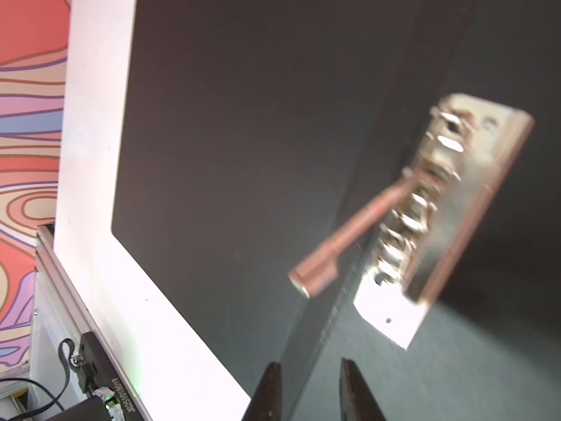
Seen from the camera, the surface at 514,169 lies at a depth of 10 centimetres.
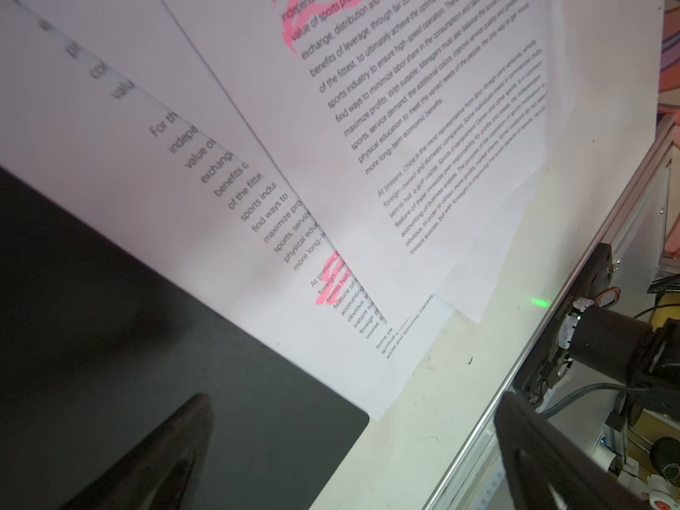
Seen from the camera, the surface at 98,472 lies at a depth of 11 centimetres.
